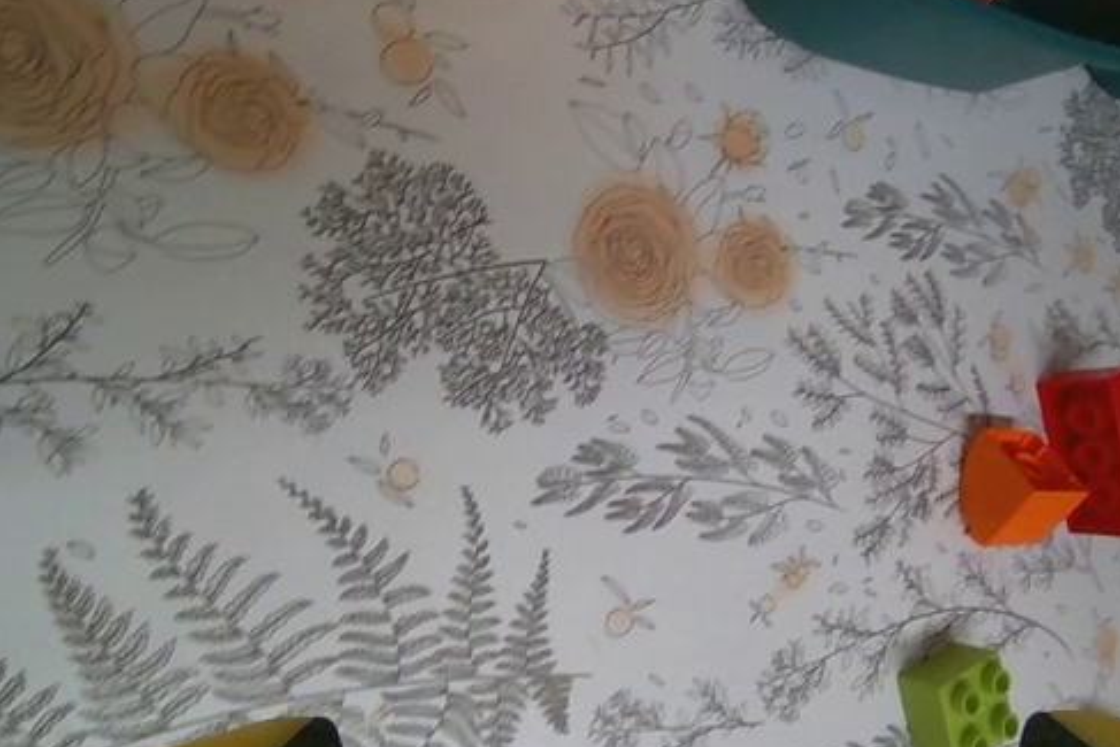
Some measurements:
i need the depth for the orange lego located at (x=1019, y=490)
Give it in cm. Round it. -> Around 31 cm
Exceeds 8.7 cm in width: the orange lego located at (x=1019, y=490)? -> No
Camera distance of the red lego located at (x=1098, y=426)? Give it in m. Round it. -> Around 0.34 m
